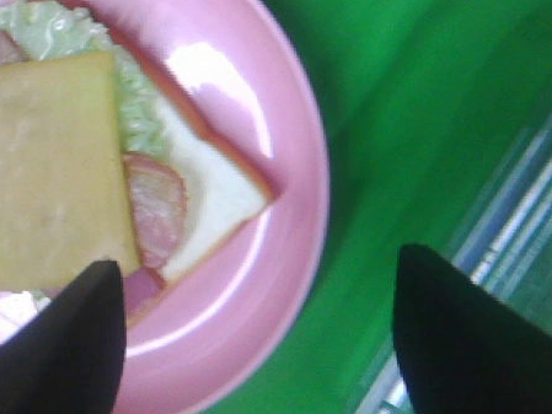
TCP to the cheese square along tool axis: 0.129 m.
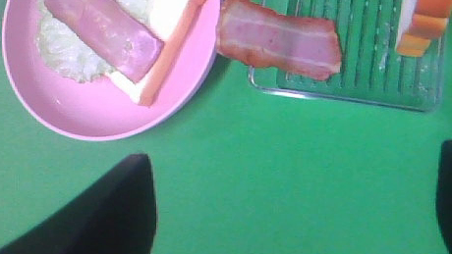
TCP to the bacon at (259, 37) along tool axis: 0.235 m.
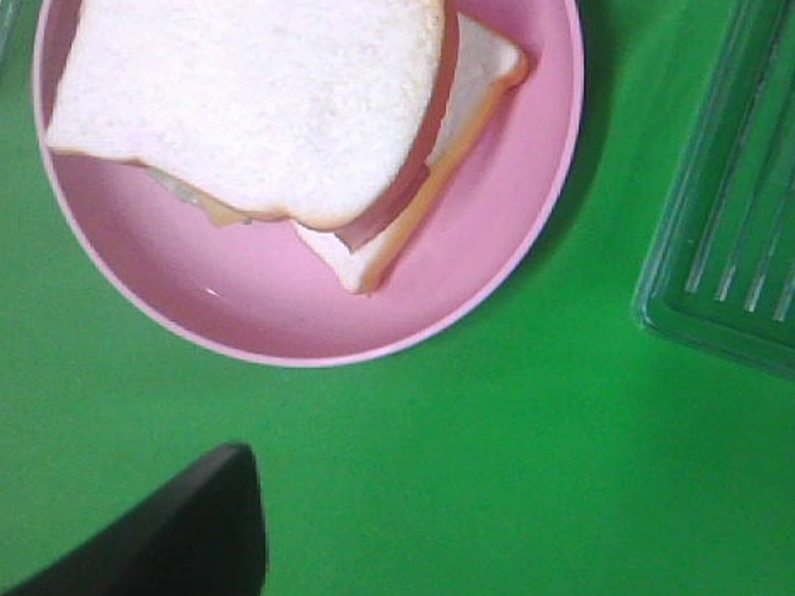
TCP to the bread slice at (264, 50) along tool axis: 0.189 m.
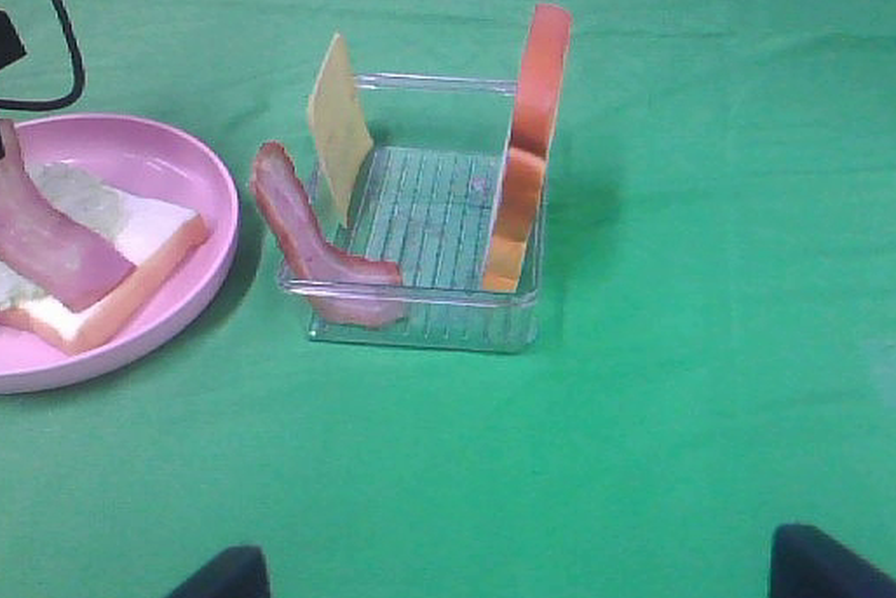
TCP to the bacon at (40, 243) along tool axis: 0.352 m.
